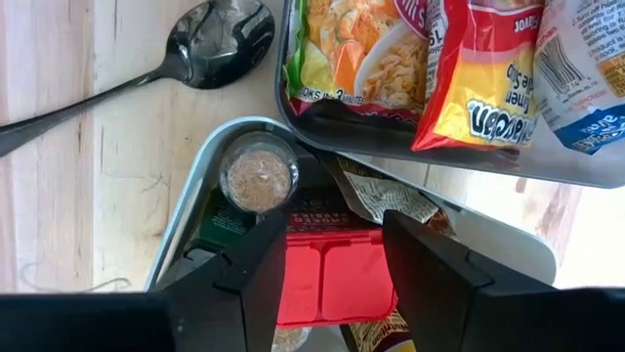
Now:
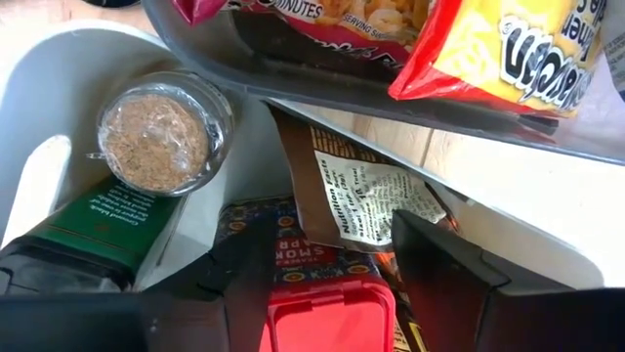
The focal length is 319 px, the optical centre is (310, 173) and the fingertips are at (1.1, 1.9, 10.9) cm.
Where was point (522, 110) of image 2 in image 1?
[490, 148]
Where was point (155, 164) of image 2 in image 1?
[259, 194]
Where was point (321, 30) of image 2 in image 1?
[363, 108]
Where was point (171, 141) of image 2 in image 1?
[270, 178]
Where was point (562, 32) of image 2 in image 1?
[506, 102]
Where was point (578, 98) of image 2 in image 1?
[528, 135]
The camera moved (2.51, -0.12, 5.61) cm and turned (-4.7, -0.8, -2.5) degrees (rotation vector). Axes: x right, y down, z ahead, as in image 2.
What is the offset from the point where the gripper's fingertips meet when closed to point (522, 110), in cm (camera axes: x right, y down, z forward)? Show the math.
Same point in image 1: (490, 148)
Lens distortion: small
Corrected for the turn = (490, 148) rotated by (4.7, 0.8, 2.5) degrees = (499, 129)
Shift in x = 499 - 522 = -23 px
Pixels from centre = 499 - 310 = 189 px
Depth = (focal length * move right - pixels from centre * move ahead) / shift = (319 * 2.51 - 189 * 5.61) / (-23) = (800.69 - 1060.29) / (-23) = -259.6 / (-23) = 11.3 cm
Right of the camera: about 7.7 cm
Down from the camera: about -2.2 cm
Offset = (right, down, depth) - fingertips = (7.7, -2.2, 11.3) - (1.1, 1.9, 10.9) = (6.6, -4.1, 0.4) cm
Between the fingers? no
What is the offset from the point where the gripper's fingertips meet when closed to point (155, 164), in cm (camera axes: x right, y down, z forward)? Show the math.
Same point in image 1: (259, 194)
Lens distortion: small
Corrected for the turn = (259, 194) rotated by (4.7, 0.8, 2.5) degrees = (263, 166)
Shift in x = 263 - 155 = 108 px
Pixels from centre = 263 - 310 = -47 px
Depth = (focal length * move right - pixels from centre * move ahead) / shift = (319 * 2.51 - (-47) * 5.61) / 108 = (800.69 - (-263.67)) / 108 = 1064.36 / 108 = 9.9 cm
Right of the camera = (x - centre x) * depth / focal length = (155 - 310) * 9.9 / 319 = -4.8 cm
Down from the camera = (y - centre y) * depth / focal length = (164 - 173) * 9.9 / 319 = -0.3 cm
Offset = (right, down, depth) - fingertips = (-4.8, -0.3, 9.9) - (1.1, 1.9, 10.9) = (-5.9, -2.2, -1.0) cm
Between the fingers? no
